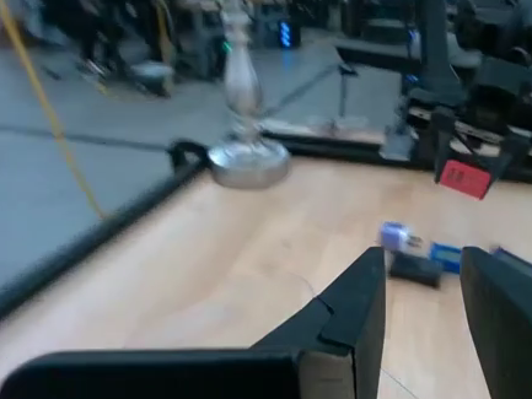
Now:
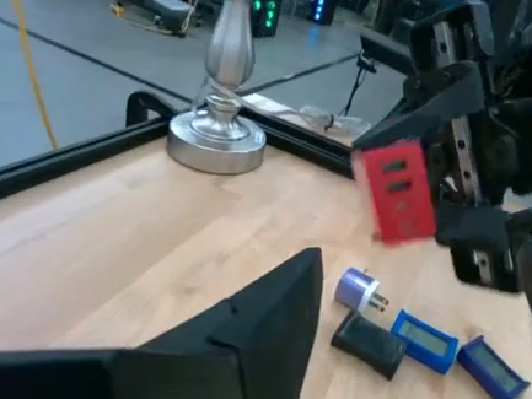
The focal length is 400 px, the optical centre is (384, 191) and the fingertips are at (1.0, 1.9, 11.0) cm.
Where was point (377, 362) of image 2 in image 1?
[426, 279]
